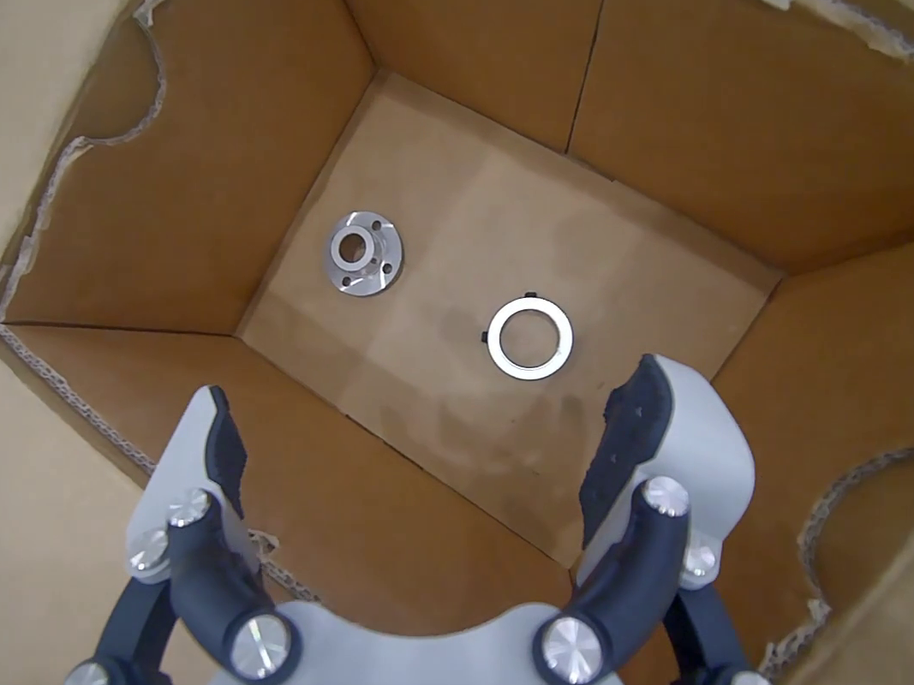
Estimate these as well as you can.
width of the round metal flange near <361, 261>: 0.049 metres
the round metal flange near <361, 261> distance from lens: 0.257 metres
